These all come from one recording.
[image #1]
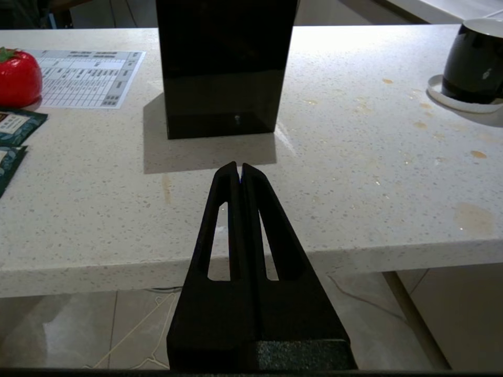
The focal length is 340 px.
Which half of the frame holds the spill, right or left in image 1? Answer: right
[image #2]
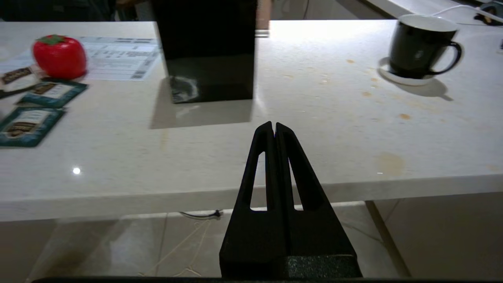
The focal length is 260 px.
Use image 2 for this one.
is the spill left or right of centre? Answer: right
